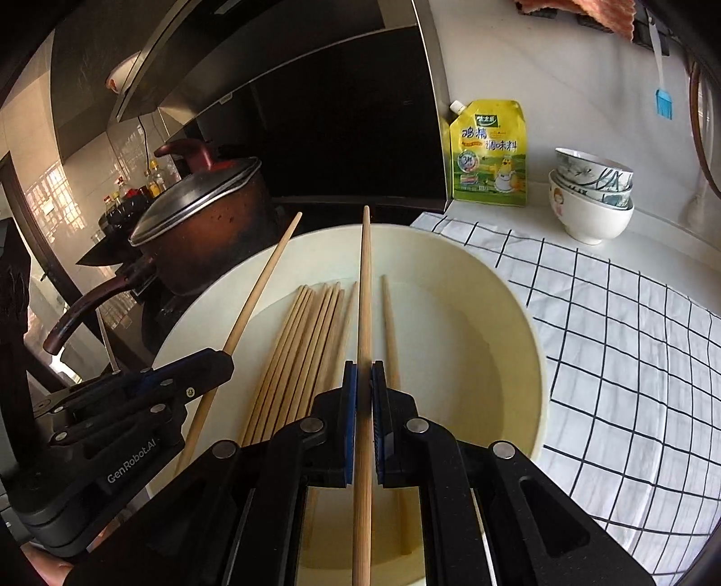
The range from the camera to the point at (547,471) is 14.0 cm.
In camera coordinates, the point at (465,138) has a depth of 35.6 cm.
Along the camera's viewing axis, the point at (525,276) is 26.8 cm out.
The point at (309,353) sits 22.8 cm from the camera.
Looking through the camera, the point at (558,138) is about 28.3 cm away.
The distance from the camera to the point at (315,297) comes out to 28.1 cm.
